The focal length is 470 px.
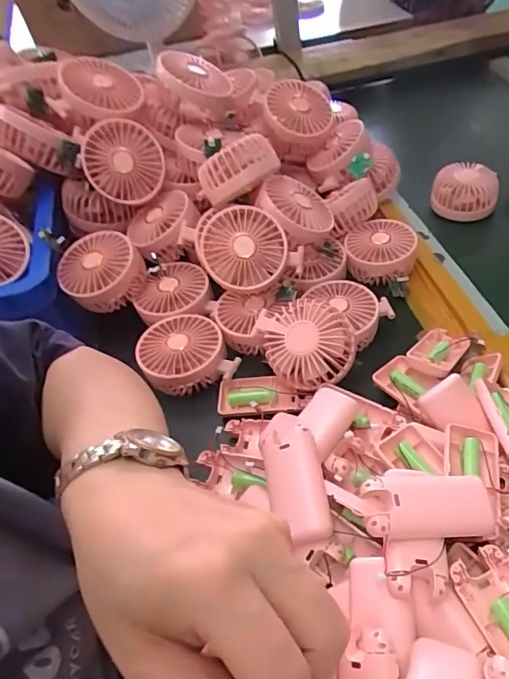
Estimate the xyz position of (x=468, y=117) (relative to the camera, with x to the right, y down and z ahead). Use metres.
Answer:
(0.408, -0.408, 0.889)

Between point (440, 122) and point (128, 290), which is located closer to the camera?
point (128, 290)

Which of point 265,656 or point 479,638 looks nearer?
point 265,656

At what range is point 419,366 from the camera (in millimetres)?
441

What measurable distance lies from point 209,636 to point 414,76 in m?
1.072

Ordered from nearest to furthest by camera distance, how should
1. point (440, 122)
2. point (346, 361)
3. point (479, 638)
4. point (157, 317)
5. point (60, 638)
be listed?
point (479, 638) < point (60, 638) < point (346, 361) < point (157, 317) < point (440, 122)

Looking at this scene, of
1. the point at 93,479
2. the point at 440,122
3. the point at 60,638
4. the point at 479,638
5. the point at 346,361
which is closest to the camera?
the point at 93,479

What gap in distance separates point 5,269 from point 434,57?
2.846 feet

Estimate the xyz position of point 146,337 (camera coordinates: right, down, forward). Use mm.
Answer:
(-106, 4, 521)

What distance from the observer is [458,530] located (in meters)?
0.294

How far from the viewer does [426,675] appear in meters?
0.244

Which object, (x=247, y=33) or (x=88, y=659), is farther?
(x=247, y=33)

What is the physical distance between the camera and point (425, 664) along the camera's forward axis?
0.249 metres

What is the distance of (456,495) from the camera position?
30.3cm

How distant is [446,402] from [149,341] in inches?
11.97

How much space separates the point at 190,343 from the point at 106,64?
1.189 feet

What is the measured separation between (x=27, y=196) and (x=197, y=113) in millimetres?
234

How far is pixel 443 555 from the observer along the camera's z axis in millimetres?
285

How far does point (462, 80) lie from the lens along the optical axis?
3.015 ft

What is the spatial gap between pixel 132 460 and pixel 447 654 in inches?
8.72

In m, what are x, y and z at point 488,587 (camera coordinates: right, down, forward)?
(0.166, 0.177, 0.290)

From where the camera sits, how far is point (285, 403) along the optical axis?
480mm

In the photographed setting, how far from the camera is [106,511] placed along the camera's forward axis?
0.200 metres
